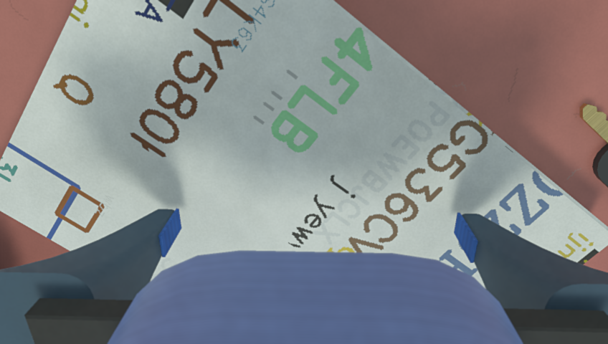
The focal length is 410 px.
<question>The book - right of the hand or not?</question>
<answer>No.</answer>
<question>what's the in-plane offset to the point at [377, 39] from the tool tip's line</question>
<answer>Right: 0.7 inches, then up: 2.3 inches.</answer>
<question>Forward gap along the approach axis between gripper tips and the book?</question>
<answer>0.3 inches.</answer>
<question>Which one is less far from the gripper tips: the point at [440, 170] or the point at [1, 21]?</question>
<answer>The point at [440, 170].</answer>
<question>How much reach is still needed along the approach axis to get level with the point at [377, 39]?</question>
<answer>0.3 inches.</answer>
